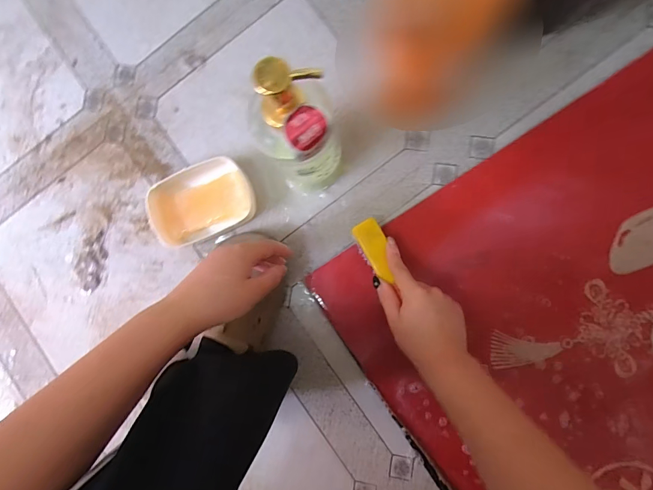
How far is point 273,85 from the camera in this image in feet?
0.779

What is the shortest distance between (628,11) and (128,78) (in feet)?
2.032

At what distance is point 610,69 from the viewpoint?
421 millimetres

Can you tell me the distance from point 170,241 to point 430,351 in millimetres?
328

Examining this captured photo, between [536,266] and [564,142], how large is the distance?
14.8 centimetres

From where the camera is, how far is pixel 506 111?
0.431 m

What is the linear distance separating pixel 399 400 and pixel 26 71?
65.3 centimetres

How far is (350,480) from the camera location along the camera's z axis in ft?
1.410

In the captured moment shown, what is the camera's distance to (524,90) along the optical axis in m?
0.428

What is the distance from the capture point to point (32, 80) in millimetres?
494

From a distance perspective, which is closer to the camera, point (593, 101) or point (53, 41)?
point (593, 101)

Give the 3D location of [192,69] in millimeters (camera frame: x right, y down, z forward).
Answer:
(-173, -227, 469)

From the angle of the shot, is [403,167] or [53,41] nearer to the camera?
[403,167]

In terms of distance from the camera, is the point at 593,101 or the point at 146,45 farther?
the point at 146,45

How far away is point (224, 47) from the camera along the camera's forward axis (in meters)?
0.466

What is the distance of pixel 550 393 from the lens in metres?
0.410

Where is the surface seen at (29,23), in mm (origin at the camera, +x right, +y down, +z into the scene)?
(-407, -304, 496)

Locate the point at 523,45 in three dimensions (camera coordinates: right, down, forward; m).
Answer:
(0.228, -0.231, 0.420)

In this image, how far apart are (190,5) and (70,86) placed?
0.195m

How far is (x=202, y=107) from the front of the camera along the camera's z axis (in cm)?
46.7

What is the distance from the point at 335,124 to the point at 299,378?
314 millimetres
